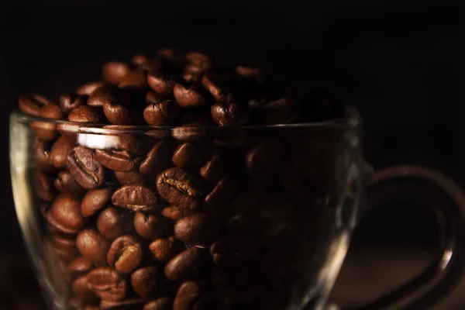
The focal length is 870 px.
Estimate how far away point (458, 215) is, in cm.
24.8
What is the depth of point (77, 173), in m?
0.20
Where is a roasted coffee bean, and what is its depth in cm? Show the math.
Location: (136, 198)
Endpoints: (111, 196), (159, 199)
Span in pixels = √((159 − 111)² + (199 − 196)²) = 48 px
Real span ≈ 1.1 cm
Depth = focal length × real span ÷ span in pixels = 870 × 1.1 ÷ 48 = 19.9 cm
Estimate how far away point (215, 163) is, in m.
0.20
